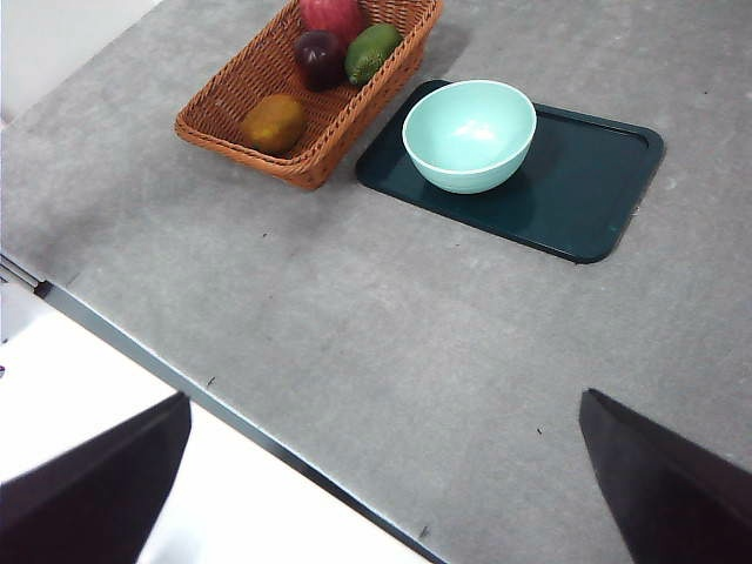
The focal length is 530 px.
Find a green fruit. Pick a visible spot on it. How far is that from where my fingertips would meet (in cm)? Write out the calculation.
Where the fingertips would meet: at (389, 407), depth ≈ 12.3 cm
Green fruit: at (371, 47), depth ≈ 58.0 cm
Forward = object depth − fingertip depth = 58.0 − 12.3 = 45.7 cm
Right of the fingertips ≈ -1.6 cm
Down from the fingertips ≈ -28.4 cm
Straight-line distance = √(forward² + right² + down²) = √(45.7² + (-1.6)² + (-28.4)²) = 53.8 cm
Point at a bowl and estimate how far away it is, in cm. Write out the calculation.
Location: (468, 132)
Edge pixels: (425, 178), (515, 88)
Span in pixels = √((515 − 425)² + (178 − 88)²) = 127 px
Real span ≈ 12.1 cm
Depth = focal length × real span ÷ span in pixels = 530 × 12.1 ÷ 127 = 50.5 cm
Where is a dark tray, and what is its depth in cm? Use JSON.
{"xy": [572, 194], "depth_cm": 49.0}
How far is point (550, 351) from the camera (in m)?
0.41
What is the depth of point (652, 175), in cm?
48.7
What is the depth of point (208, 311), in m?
0.50
